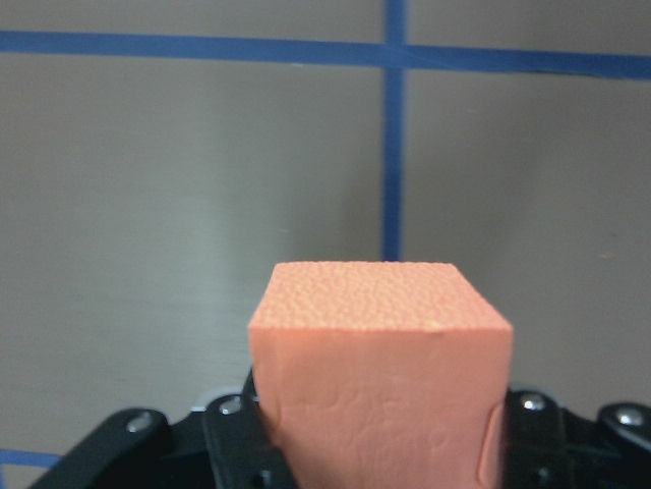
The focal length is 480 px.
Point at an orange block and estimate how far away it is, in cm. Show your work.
Pixel: (382, 359)
Opposite edges: (254, 375), (508, 375)
Span in the image = 508 - 254 = 254 px
Actual span: about 5.6 cm
Distance = focal length * actual span / span in the image = 480 * 5.6 / 254 = 10.6 cm
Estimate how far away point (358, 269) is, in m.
0.136
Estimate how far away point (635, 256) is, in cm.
22.6
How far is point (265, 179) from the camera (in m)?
0.231
